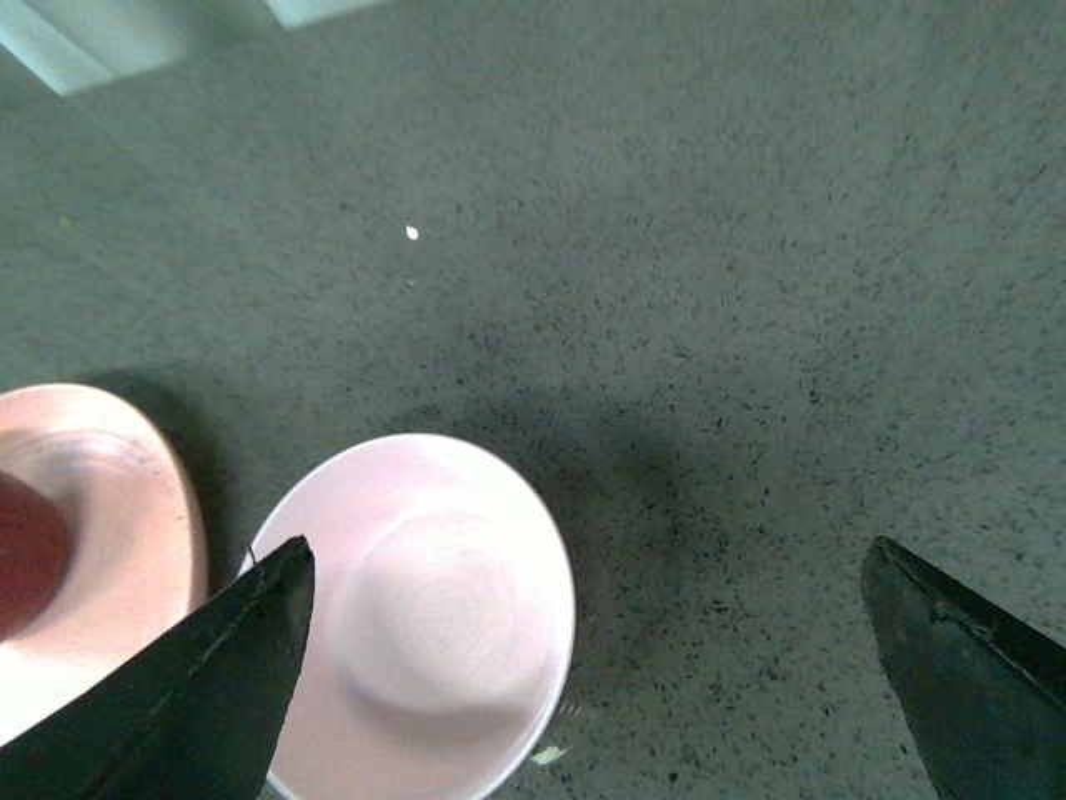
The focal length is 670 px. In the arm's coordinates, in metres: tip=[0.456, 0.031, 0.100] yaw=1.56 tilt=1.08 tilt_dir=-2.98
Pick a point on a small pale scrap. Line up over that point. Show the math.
Small pale scrap: at (550, 754)
Where the gripper would land: (681, 686)
Offset right in the picture ~ -0.046 m
Offset up in the picture ~ -0.020 m
Picture right, in the arm's axes = (cos(yaw), sin(yaw)) = (cos(1.56), sin(1.56)) = (0.011, 1.000)
Picture up, in the arm's axes = (-sin(yaw), cos(yaw)) = (-1.000, 0.011)
Move = offset right * picture right + offset up * picture up = -0.046 * (0.011, 1.000) + (-0.020) * (-1.000, 0.011) = (0.019, -0.046) m
Target = tip + move = (0.456, 0.031) + (0.019, -0.046) = (0.475, -0.015) m
Distance to move = sqrt(0.019**2 + (-0.046)**2) = 0.050 m
Lined up already (within 0.02 m)? 0.050 >= 0.02, so no
